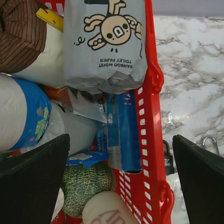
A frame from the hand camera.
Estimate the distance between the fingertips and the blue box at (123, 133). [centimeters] 14.6 centimeters
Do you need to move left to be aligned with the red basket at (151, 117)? nope
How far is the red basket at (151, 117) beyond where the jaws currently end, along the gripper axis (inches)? 3.2 inches
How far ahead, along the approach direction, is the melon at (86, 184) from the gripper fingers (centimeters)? 3.3 centimeters
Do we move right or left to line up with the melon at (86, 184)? left
